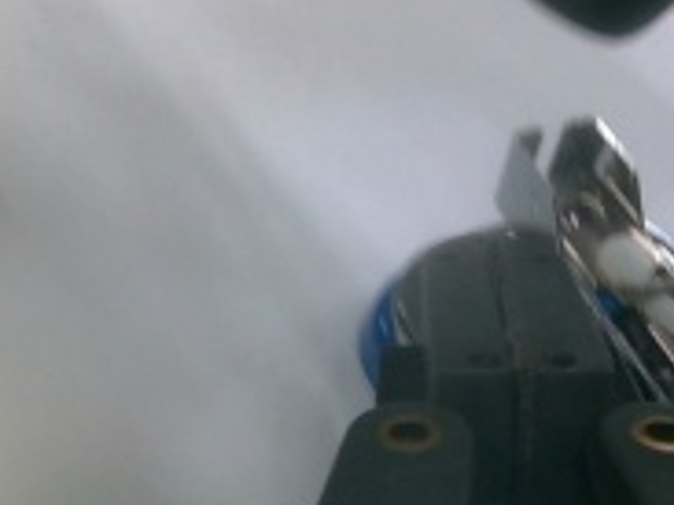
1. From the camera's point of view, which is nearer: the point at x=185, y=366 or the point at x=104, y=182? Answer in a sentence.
Out of the point at x=185, y=366 and the point at x=104, y=182, closest to the camera is the point at x=185, y=366.
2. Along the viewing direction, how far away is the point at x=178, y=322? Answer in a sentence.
Along the camera's viewing axis, the point at x=178, y=322 is 5.5 inches out.
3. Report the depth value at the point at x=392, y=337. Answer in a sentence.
Measured from the camera, the point at x=392, y=337 is 4.8 inches away.
